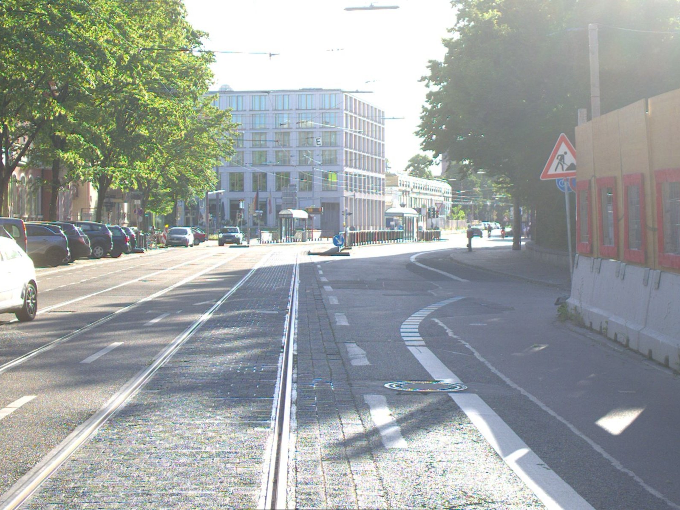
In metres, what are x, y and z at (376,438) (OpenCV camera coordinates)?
(0.26, 1.27, 10.20)

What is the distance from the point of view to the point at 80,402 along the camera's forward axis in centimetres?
1203

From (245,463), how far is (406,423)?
213cm

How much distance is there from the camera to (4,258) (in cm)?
2168

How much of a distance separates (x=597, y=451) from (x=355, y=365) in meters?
5.52

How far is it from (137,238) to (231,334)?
5264 cm

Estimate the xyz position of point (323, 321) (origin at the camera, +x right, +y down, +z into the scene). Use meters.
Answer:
(-0.25, 0.97, 21.37)

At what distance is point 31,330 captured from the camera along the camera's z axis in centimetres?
1996

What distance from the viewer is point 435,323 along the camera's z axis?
2082 centimetres

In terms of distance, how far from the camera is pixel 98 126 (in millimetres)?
64029

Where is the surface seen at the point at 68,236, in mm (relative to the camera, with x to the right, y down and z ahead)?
(-10193, -681, 54567)

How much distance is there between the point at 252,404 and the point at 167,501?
4023 mm

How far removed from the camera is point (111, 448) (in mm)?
9713

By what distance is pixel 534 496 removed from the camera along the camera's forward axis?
8.03 meters

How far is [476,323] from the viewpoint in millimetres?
21011

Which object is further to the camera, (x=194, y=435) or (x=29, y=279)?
(x=29, y=279)

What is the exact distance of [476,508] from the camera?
7.69 meters

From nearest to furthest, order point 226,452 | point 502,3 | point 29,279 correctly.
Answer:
point 226,452
point 29,279
point 502,3

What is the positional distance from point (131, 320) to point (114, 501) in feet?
45.6

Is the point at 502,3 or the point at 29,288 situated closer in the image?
the point at 29,288

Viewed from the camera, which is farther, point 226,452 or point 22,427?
point 22,427

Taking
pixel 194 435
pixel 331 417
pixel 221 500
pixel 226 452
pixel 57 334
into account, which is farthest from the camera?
pixel 57 334

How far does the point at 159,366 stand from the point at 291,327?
5062mm
